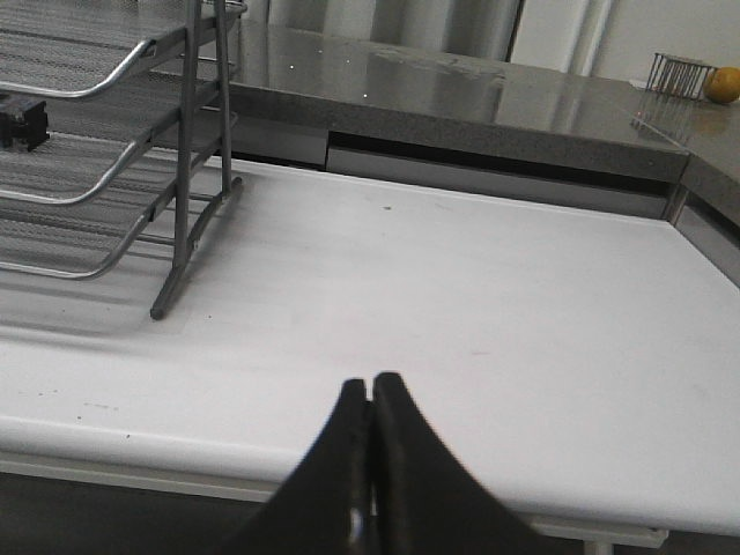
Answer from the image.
For the rack seen at <175, 175> and pixel <238, 125>, which is farther from the camera?
Answer:
Pixel <238, 125>
Which object, pixel <586, 478> or pixel <643, 342>, has more distance to the camera?
Answer:
Pixel <643, 342>
Could you estimate how far pixel <320, 534> is from the camera? In metres, please.
Answer:
0.06 metres
What's the depth of pixel <651, 404> in this frame? In metres, please.
Answer:
0.41 metres
Which is at less depth: pixel <177, 216> or pixel <286, 396>?
Answer:
Pixel <286, 396>
